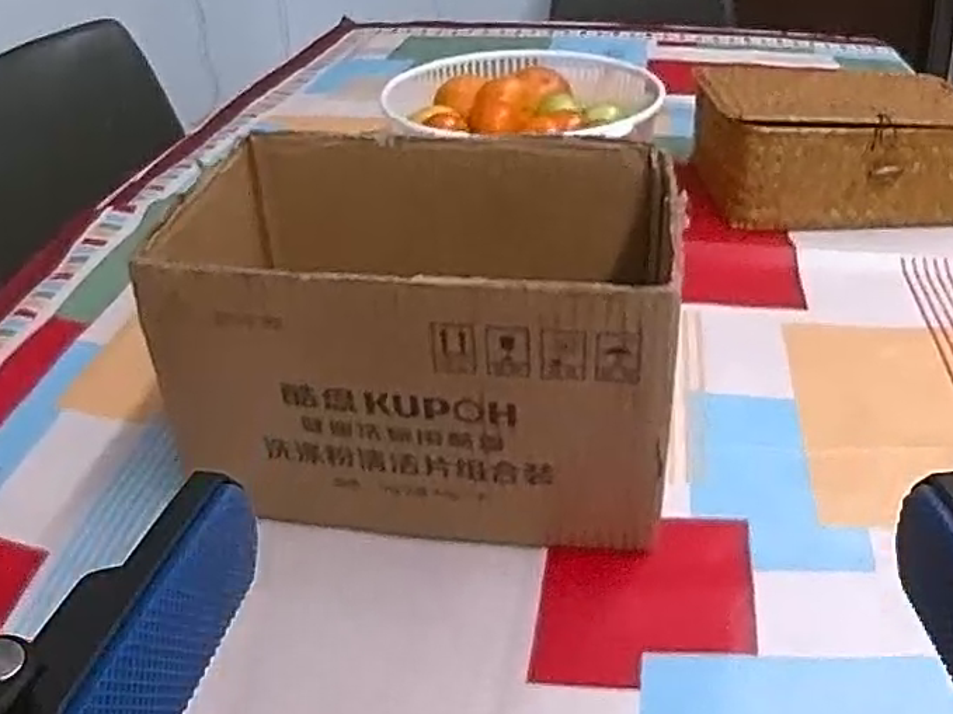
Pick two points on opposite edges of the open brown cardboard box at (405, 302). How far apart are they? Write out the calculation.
Physical span: about 20.7 cm
Opposite edges: (385, 535), (421, 134)
Apparent span = sqrt((421 - 385)^2 + (535 - 134)^2) = 403 px
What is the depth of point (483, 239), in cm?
47.6
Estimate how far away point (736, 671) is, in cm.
32.9
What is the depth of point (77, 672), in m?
0.068
